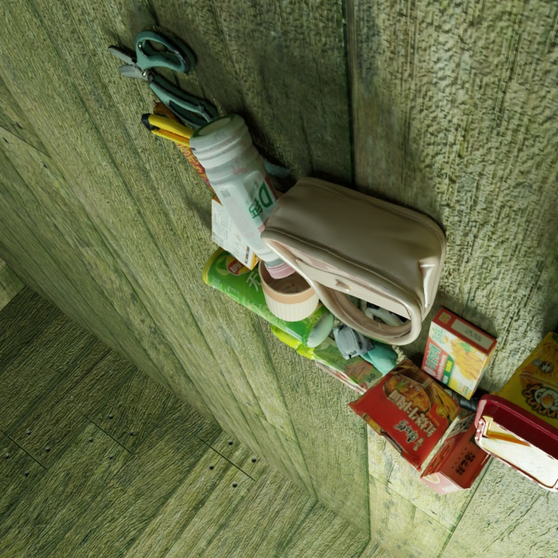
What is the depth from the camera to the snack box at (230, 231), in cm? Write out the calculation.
Edges: (210, 201), (254, 268)
Actual size parallel to the image plane ≈ 10.8 cm
Size in the image = √((254 − 210)² + (268 − 201)²) = 80 px
Focal length ≈ 710 px
Distance from the camera = focal length × actual size / size in the image = 710 × 10.8 / 80 = 95.9 cm
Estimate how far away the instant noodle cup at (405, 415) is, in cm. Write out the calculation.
Edges: (350, 402), (421, 468)
Actual size parallel to the image plane ≈ 14.0 cm
Size in the image = √((421 − 350)² + (468 − 402)²) = 97 px
Distance from the camera = focal length × actual size / size in the image = 710 × 14.0 / 97 = 102.5 cm
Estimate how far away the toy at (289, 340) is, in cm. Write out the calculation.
Edges: (270, 329), (314, 356)
Actual size parallel to the image plane ≈ 9.2 cm
Size in the image = √((314 − 270)² + (356 − 329)²) = 52 px
Distance from the camera = focal length × actual size / size in the image = 710 × 9.2 / 52 = 125.6 cm
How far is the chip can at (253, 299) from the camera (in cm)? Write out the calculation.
Edges: (207, 260), (314, 326)
Actual size parallel to the image plane ≈ 19.7 cm
Size in the image = √((314 − 207)² + (326 − 260)²) = 126 px
Distance from the camera = focal length × actual size / size in the image = 710 × 19.7 / 126 = 111.0 cm
